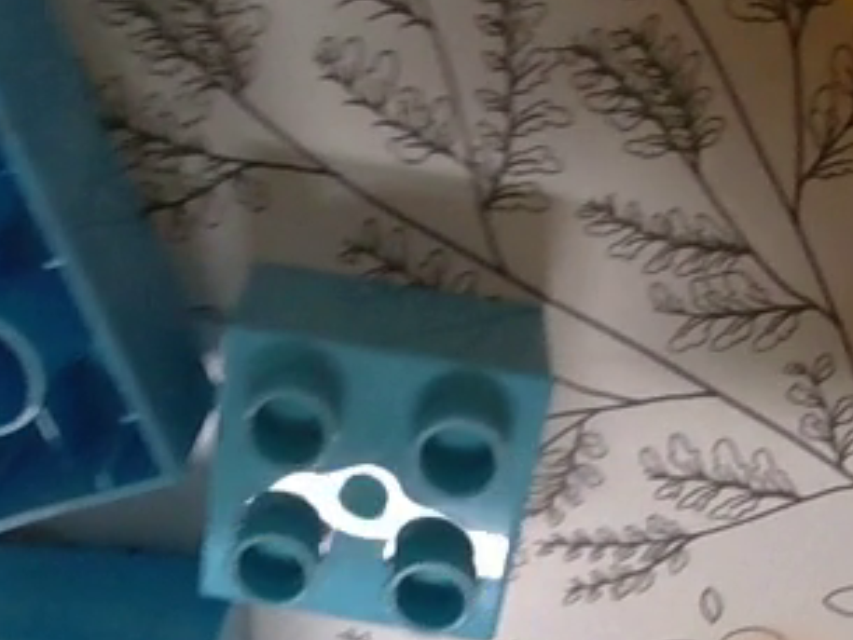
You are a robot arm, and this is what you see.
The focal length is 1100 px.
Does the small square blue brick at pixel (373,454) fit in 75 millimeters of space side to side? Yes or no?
yes
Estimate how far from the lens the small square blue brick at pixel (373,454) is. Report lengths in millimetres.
105
